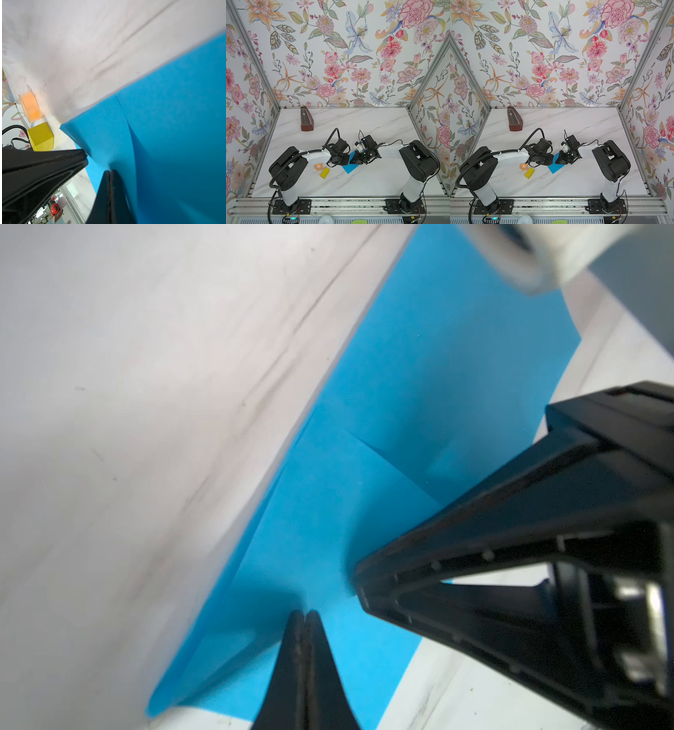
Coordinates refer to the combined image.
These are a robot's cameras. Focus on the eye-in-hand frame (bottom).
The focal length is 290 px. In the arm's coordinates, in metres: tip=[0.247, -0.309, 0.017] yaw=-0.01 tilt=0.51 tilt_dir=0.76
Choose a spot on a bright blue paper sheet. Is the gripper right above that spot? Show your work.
Bright blue paper sheet: pixel (431, 370)
Going straight down, the gripper lands at: (293, 616)
Gap right in the image ≈ 0.056 m
Gap up in the image ≈ 0.083 m
Image right, in the arm's axes = (cos(yaw), sin(yaw)) = (cos(-0.01), sin(-0.01)) = (1.000, -0.010)
Image up, in the arm's axes = (-sin(yaw), cos(yaw)) = (0.010, 1.000)
Move = gap right · image right + gap up · image up = 0.056 · (1.000, -0.010) + 0.083 · (0.010, 1.000) = (0.057, 0.082) m
New position = tip + move = (0.247, -0.309) + (0.057, 0.082) = (0.304, -0.227) m
Length of the move = √(0.057² + 0.082²) = 0.100 m
Lined up (within 0.02 m)? 0.100 ≥ 0.02, so no
